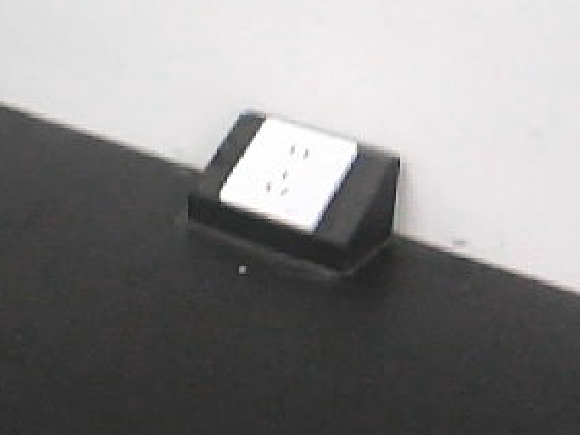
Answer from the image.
(1) Quick one: pixel (238, 390) or pixel (147, 186), which is farther out from the camera?
Solution: Pixel (147, 186)
(2) For this image, determine the depth of pixel (341, 398).
Solution: 63.7 centimeters
(3) What depth does the camera see pixel (430, 155) at?
Solution: 80.1 centimeters
(4) Is pixel (114, 60) less than 50 centimeters out from the lens? (Y/N)
Solution: N
(5) 70 centimeters — is pixel (164, 135) closer than that to the camera? (Y/N)
Solution: N
(6) What's the depth of pixel (124, 46) in this frame?
Solution: 92.3 centimeters
